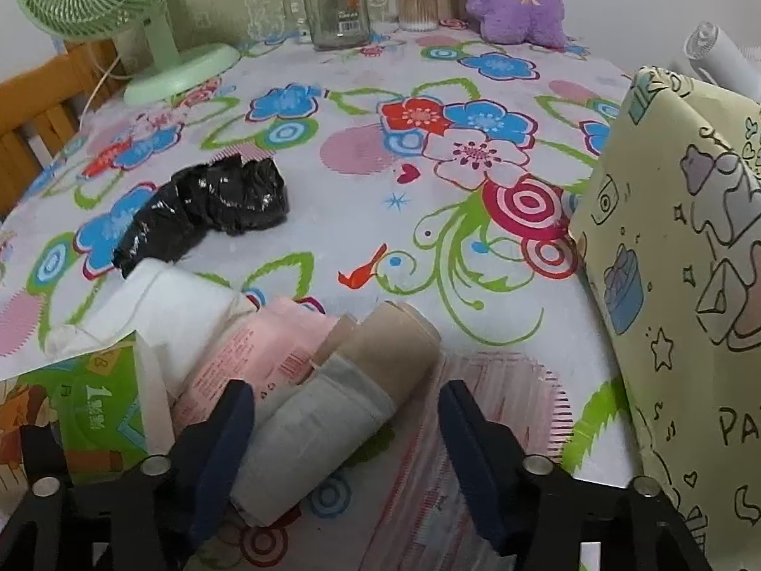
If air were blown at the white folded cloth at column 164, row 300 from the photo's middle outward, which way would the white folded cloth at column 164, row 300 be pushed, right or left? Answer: Left.
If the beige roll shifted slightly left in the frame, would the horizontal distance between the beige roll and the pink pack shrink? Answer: Yes.
